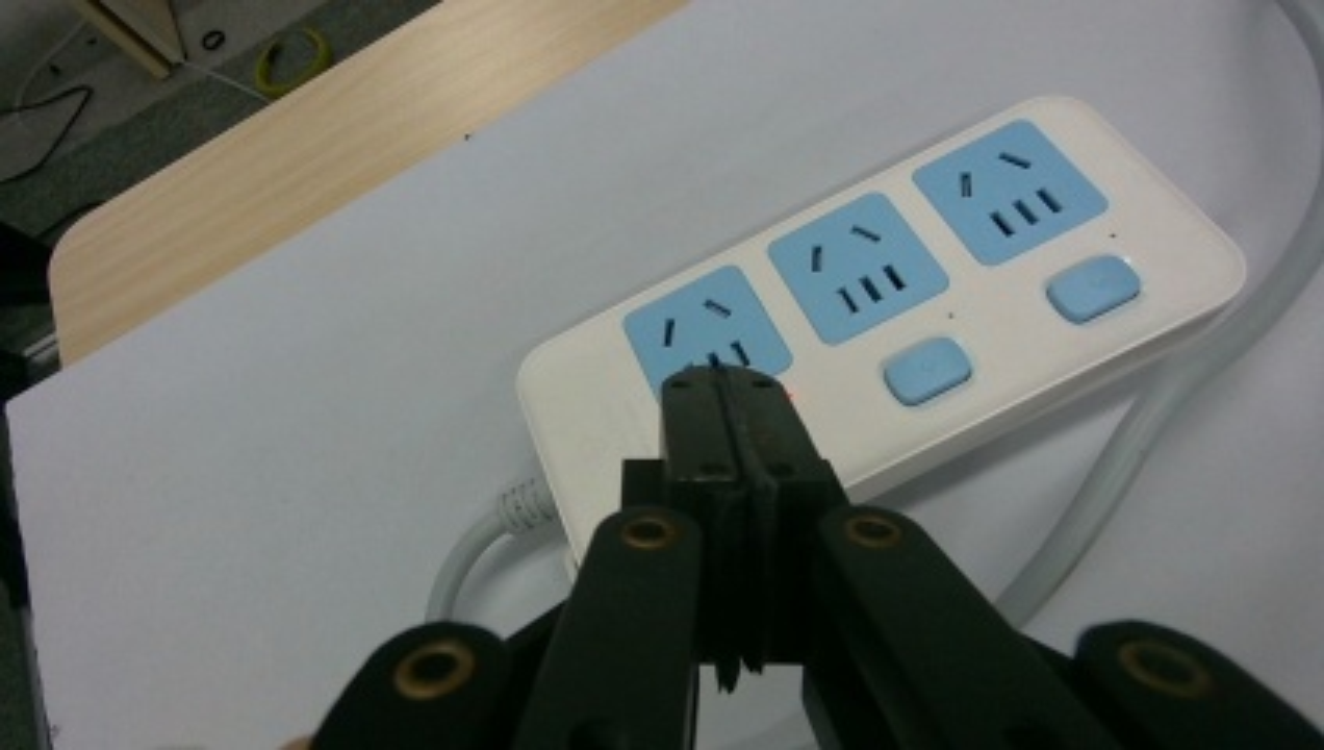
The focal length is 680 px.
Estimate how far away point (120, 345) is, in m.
0.249
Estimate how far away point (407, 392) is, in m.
0.218
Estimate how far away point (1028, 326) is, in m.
0.152
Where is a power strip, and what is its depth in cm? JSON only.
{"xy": [997, 267], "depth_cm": 15.9}
